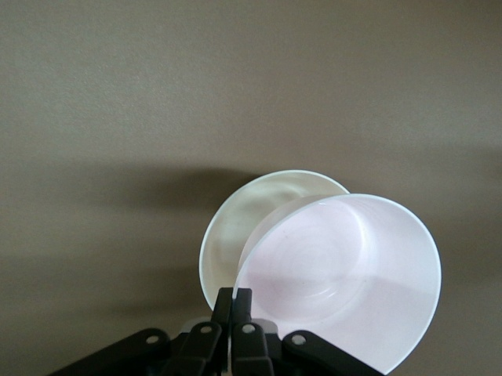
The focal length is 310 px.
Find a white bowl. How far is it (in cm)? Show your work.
Location: (243, 216)
Edge pixels: (199, 270), (315, 172)
Size in pixels = sqrt((315 - 199)**2 + (270 - 172)**2) = 152 px
True size ~ 10.9 cm
Distance from the camera = focal length * true size / size in pixels = 310 * 10.9 / 152 = 22.2 cm
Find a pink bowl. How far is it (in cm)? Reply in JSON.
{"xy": [346, 274], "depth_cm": 20.4}
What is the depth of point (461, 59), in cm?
25.7
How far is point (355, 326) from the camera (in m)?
0.193
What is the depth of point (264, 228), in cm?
16.1
